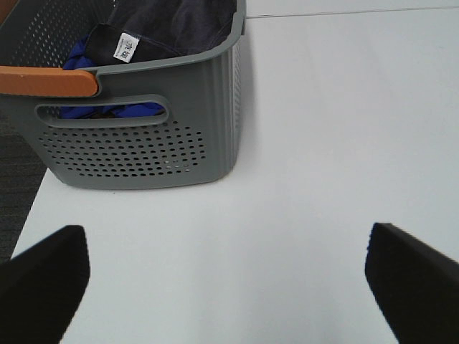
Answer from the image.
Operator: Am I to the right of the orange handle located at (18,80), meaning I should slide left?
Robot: yes
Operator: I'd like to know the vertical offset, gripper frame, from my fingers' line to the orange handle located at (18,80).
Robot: up: 2.7cm
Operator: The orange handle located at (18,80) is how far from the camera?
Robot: around 29.2cm
